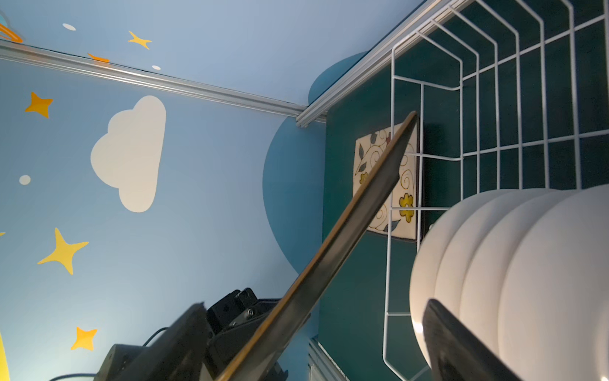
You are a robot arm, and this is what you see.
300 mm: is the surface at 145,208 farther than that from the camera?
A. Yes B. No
A
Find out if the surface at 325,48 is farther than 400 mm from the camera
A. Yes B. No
A
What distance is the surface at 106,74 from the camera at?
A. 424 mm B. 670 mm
B
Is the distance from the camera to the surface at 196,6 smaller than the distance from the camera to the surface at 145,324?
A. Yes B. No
A
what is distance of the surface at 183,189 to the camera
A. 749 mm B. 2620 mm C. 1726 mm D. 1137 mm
A
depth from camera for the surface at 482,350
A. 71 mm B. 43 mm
A
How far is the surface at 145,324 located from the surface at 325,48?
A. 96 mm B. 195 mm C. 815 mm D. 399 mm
C
